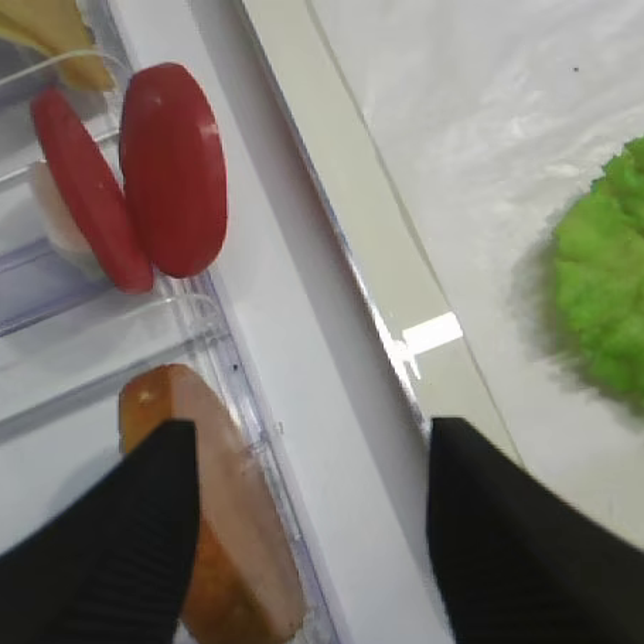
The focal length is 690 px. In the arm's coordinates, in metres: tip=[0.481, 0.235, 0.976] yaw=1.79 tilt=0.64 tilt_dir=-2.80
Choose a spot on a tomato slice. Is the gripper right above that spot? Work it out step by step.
Tomato slice: at (82, 173)
Where the gripper would land: (345, 479)
Gap right in the picture ≈ -0.087 m
Gap up in the picture ≈ 0.103 m
Picture right, in the arm's axes = (cos(yaw), sin(yaw)) = (cos(1.79), sin(1.79)) = (-0.217, 0.976)
Picture up, in the arm's axes = (-sin(yaw), cos(yaw)) = (-0.976, -0.217)
Move = gap right × picture right + gap up × picture up = -0.087 × (-0.217, 0.976) + 0.103 × (-0.976, -0.217) = (-0.082, -0.107) m
New position = tip + move = (0.481, 0.235) + (-0.082, -0.107) = (0.399, 0.128) m
Distance to move = √((-0.082)² + (-0.107)²) = 0.135 m
Lined up (within 0.02 m)? 0.135 ≥ 0.02, so no
